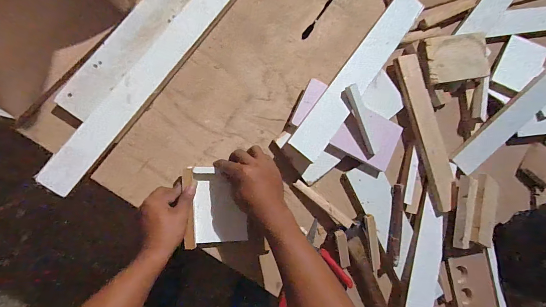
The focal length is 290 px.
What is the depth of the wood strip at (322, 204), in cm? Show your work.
Edges: (294, 182), (350, 226)
Physical size ≈ 14.3 cm
Apparent size = √((350 - 294)² + (226 - 182)²) = 71 px
Depth = focal length · physical size / apparent size = 290 · 14.3 / 71 = 58.4 cm
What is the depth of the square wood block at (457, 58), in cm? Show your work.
Edges: (426, 62), (489, 53)
Physical size ≈ 13.7 cm
Apparent size = √((489 - 426)² + (62 - 53)²) = 64 px
Depth = focal length · physical size / apparent size = 290 · 13.7 / 64 = 62.1 cm
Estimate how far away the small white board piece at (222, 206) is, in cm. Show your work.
Edges: (212, 167), (212, 243)
Physical size ≈ 14.1 cm
Apparent size = 243 - 167 = 76 px
Depth = focal length · physical size / apparent size = 290 · 14.1 / 76 = 53.8 cm
